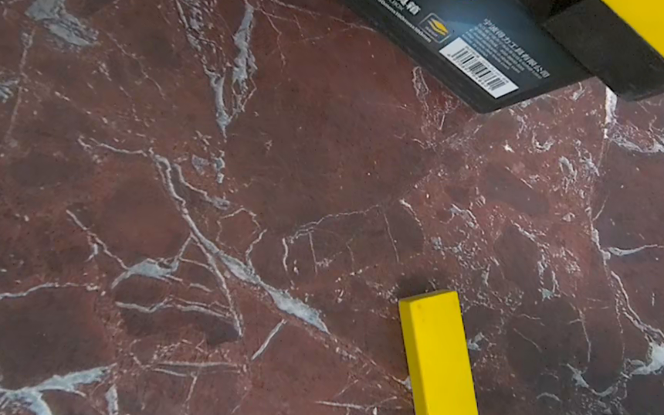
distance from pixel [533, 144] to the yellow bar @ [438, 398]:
15.9 cm
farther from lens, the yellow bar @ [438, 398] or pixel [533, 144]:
pixel [533, 144]
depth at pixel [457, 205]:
30.4 cm
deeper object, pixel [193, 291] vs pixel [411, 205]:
pixel [411, 205]
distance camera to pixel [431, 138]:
30.2 cm
